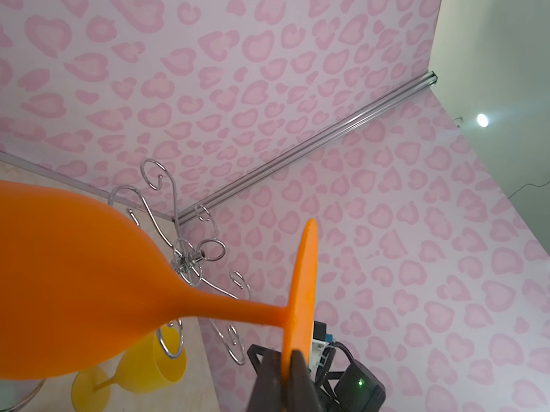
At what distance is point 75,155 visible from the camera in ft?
2.185

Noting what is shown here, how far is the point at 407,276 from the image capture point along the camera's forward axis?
830mm

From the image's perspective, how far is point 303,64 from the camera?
0.707 metres

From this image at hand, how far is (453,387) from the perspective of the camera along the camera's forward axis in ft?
2.424

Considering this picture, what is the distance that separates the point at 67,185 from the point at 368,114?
838 millimetres

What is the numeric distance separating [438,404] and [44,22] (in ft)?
3.494

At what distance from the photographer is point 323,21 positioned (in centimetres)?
63.2

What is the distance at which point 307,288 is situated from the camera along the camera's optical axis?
0.108 m

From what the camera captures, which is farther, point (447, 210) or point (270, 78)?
point (447, 210)

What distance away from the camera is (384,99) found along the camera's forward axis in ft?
3.061

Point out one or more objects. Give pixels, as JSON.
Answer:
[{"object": "wine glass", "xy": [2, 276]}]

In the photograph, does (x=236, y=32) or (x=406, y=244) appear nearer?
(x=236, y=32)

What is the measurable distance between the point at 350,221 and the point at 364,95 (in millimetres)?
360

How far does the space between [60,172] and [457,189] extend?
1.018 m

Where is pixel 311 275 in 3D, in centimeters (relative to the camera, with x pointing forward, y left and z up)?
(11.7, -1.4, -2.5)

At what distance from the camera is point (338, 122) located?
961 millimetres

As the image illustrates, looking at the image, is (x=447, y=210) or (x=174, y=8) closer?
(x=174, y=8)

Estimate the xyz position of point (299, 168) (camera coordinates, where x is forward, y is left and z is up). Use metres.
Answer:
(1.000, -0.081, 0.120)
